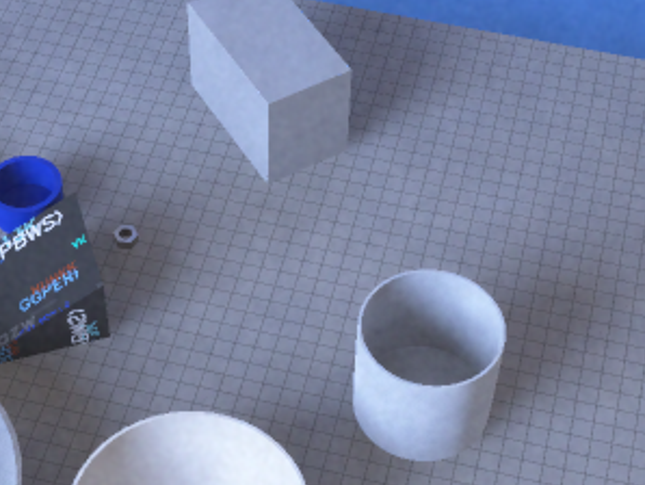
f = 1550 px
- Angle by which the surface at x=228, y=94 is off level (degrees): 90
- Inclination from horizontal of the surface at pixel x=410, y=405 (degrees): 90
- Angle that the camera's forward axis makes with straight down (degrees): 39
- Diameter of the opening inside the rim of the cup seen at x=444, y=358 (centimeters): 7.3
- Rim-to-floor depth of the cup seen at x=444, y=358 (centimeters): 6.7
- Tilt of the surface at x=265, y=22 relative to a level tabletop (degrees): 0
